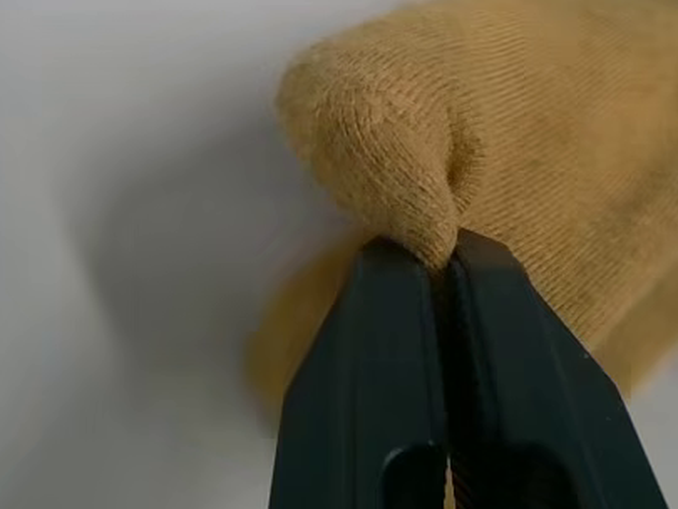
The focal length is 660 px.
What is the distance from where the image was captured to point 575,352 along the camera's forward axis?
6.9cm

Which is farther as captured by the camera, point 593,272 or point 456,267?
point 593,272

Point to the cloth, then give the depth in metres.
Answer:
(581, 133), 0.134 metres

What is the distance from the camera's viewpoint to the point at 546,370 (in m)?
0.066

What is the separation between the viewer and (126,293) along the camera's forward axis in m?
0.133

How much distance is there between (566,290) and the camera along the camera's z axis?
4.94 inches

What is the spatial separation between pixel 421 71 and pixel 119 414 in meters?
0.080

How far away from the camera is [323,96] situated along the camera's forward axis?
8.8cm

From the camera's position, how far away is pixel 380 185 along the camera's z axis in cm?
8.3

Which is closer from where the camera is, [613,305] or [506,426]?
[506,426]

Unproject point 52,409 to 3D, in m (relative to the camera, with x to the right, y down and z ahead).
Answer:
(-0.050, 0.027, 0.119)

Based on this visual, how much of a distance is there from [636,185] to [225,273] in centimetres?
9.6

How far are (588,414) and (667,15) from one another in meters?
0.148

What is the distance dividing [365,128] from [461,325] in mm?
28

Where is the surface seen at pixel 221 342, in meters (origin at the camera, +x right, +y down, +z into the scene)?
(-0.023, 0.017, 0.133)

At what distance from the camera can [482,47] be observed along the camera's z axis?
0.111 metres

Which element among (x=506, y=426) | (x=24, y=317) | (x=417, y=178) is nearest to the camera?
(x=506, y=426)

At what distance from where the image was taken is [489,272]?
7.6 centimetres
